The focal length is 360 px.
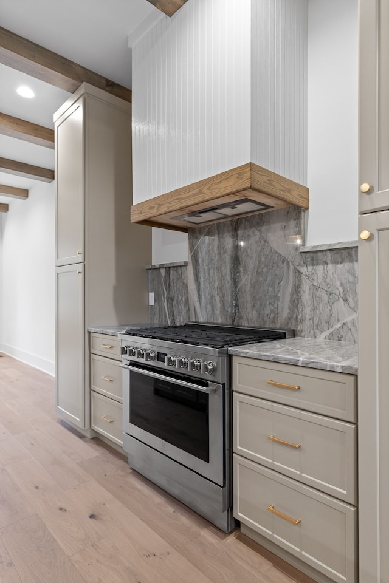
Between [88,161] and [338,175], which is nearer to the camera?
[338,175]

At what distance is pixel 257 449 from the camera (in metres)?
1.55

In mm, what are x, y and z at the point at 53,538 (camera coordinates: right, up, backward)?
(-663, -1162, -1671)

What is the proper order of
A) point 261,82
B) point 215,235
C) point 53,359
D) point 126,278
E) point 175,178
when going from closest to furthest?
point 261,82
point 175,178
point 215,235
point 126,278
point 53,359

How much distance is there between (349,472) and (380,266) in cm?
72

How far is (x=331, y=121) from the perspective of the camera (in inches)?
77.5

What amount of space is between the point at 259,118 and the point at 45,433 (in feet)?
9.28

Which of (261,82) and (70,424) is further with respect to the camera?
(70,424)

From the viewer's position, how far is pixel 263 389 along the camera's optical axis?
152 centimetres

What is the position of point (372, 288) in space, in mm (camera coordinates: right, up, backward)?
(598, 11, -1194)

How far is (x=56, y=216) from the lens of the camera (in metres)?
3.21

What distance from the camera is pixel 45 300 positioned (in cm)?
507

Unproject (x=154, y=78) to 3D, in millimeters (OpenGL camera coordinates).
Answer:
(-255, 1363, -2279)

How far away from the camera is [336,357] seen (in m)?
1.43

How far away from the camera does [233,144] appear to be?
5.90ft

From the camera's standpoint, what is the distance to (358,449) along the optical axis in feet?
4.01

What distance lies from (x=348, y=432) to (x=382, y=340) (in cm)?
35

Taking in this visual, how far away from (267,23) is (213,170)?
2.54 feet

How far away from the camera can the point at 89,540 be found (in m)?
1.66

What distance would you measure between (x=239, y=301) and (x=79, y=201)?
1.51 m

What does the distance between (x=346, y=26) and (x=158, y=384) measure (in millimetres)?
2186

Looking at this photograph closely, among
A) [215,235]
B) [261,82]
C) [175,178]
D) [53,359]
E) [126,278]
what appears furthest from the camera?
[53,359]

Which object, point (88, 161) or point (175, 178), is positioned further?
point (88, 161)
